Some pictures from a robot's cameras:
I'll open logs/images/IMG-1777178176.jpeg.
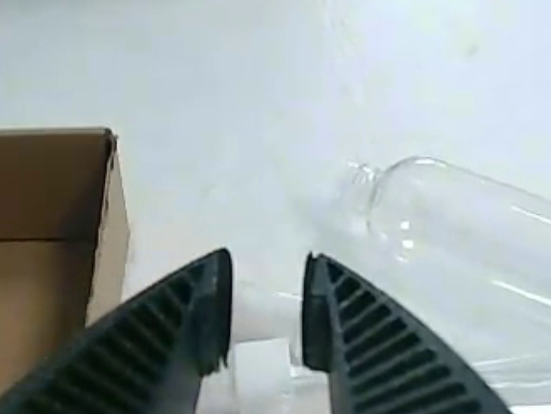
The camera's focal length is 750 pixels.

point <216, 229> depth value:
29.9cm
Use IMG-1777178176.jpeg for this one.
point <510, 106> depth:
35.6cm
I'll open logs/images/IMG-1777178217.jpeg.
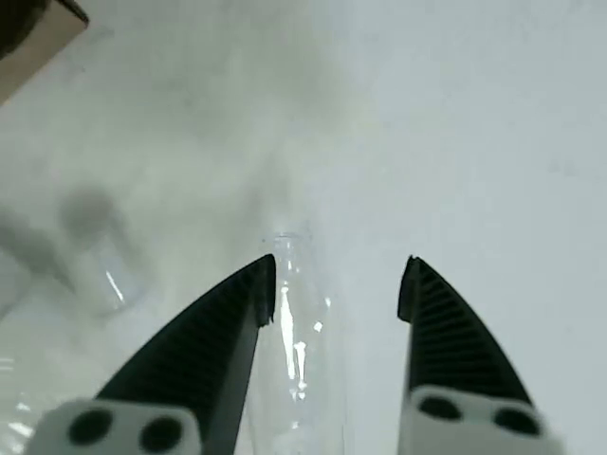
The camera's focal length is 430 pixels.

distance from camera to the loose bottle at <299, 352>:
19.9cm
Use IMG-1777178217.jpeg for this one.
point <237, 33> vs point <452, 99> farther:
Point <452, 99>
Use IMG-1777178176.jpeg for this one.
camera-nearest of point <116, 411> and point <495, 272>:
Point <116, 411>
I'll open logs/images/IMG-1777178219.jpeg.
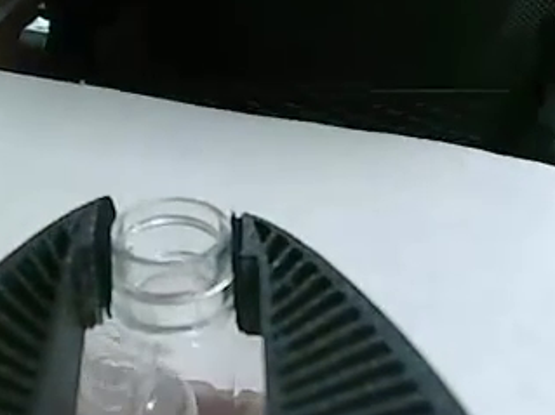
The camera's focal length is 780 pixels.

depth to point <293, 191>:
42.9cm
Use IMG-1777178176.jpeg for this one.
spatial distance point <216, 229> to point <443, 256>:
8.8cm
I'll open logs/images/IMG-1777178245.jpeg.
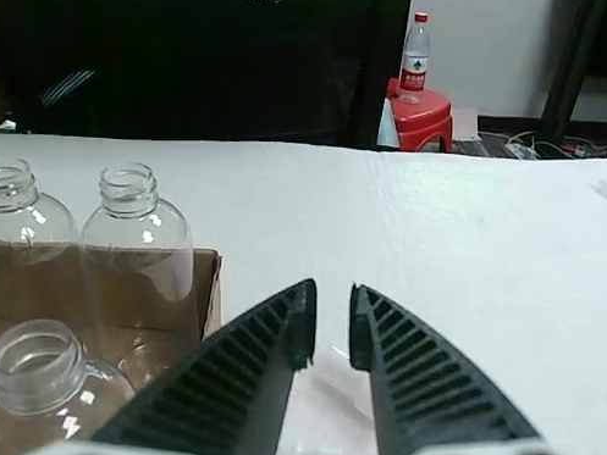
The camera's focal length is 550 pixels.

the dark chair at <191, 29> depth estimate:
59.1cm
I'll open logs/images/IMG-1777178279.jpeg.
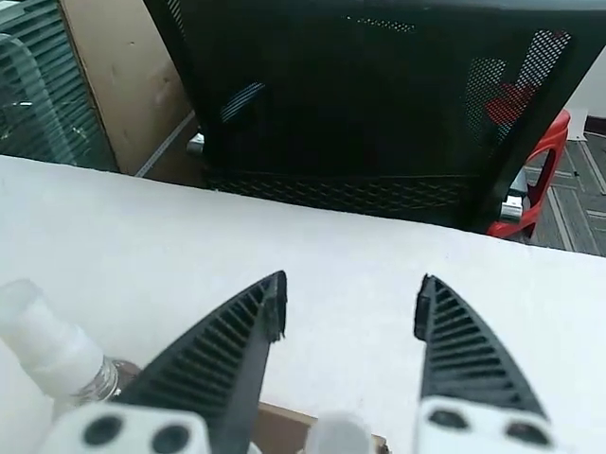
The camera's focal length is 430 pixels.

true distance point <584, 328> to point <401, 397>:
17.3cm
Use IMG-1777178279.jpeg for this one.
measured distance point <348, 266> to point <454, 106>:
25.4cm
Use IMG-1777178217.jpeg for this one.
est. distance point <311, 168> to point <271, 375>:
9.7cm
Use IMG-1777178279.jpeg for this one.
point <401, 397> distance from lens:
29.3cm
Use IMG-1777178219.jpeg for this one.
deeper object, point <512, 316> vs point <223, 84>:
Point <223, 84>
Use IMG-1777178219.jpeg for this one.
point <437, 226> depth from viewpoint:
42.5cm
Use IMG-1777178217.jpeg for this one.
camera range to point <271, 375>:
19.8cm
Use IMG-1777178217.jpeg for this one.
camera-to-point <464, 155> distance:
20.1cm
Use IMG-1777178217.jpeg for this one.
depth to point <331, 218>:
18.8cm
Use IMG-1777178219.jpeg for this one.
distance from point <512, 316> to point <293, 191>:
12.3cm
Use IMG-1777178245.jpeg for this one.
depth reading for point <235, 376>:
9.8cm
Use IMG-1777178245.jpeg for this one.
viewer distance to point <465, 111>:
229.8cm
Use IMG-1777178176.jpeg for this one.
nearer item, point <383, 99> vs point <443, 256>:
Point <443, 256>
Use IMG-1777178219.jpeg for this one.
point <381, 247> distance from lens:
40.7cm
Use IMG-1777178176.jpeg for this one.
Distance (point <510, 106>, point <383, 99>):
6.0cm
